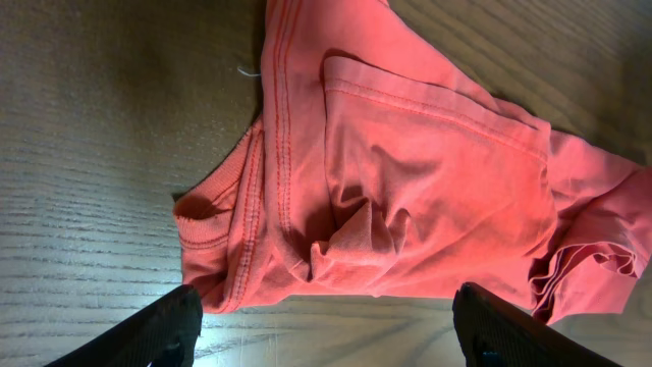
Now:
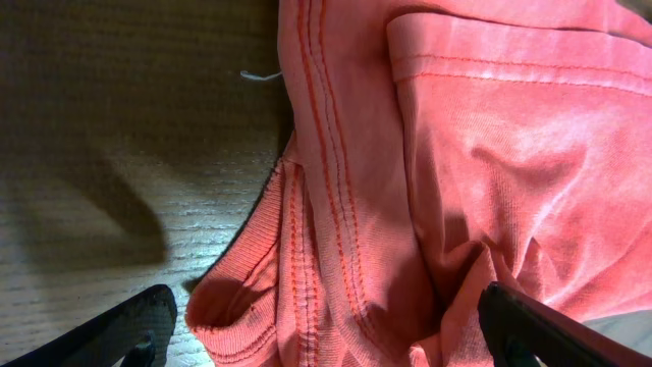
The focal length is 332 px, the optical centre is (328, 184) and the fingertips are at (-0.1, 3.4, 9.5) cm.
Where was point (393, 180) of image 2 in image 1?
[316, 148]
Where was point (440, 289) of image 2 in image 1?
[338, 221]
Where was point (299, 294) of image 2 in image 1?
[247, 213]
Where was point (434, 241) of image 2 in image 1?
[337, 192]
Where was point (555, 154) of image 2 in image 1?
[423, 158]
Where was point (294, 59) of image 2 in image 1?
[269, 67]
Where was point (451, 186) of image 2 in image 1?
[354, 163]
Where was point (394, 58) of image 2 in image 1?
[326, 78]
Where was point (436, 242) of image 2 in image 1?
[338, 192]
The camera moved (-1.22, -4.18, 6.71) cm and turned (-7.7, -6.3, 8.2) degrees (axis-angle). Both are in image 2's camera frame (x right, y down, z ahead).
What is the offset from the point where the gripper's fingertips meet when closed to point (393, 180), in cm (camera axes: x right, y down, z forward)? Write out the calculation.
Same point in image 1: (316, 148)
Lens distortion: small
With the camera's turn undone = (316, 148) rotated by (7.7, 6.3, -8.2) degrees = (344, 101)
Disparity in y = 101 - 180 = -79 px
Pixels from centre = 101 - 184 = -83 px
Depth = (focal length × move down - pixels from centre × move ahead) / disparity = (332 × (-4.18) - (-83) × 6.71) / (-79) = (-1387.76 - (-556.93)) / (-79) = -830.83 / (-79) = 10.5 cm
Right of the camera = (x - centre x) × depth / focal length = (393 - 328) × 10.5 / 332 = 2.1 cm
Down from the camera = (y - centre y) × depth / focal length = (180 - 184) × 10.5 / 332 = -0.1 cm
Offset = (right, down, depth) - fingertips = (2.1, -0.1, 10.5) - (-0.1, 3.4, 9.5) = (2.2, -3.5, 1.0) cm
Would the fingertips close on that exact spot? no
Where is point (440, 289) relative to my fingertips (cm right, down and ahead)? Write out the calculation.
Same point in image 1: (338, 221)
Lens distortion: small
With the camera's turn undone = (338, 221) rotated by (7.7, 6.3, -8.2) degrees = (377, 172)
Disparity in y = 172 - 289 = -117 px
Pixels from centre = 172 - 184 = -12 px
Depth = (focal length × move down - pixels from centre × move ahead) / disparity = (332 × (-4.18) - (-12) × 6.71) / (-117) = (-1387.76 - (-80.52)) / (-117) = -1307.24 / (-117) = 11.2 cm
Right of the camera = (x - centre x) × depth / focal length = (440 - 328) × 11.2 / 332 = 3.8 cm
Down from the camera = (y - centre y) × depth / focal length = (289 - 184) × 11.2 / 332 = 3.5 cm
Offset = (right, down, depth) - fingertips = (3.8, 3.5, 11.2) - (-0.1, 3.4, 9.5) = (3.9, 0.1, 1.7) cm
Would the fingertips close on that exact spot? maybe
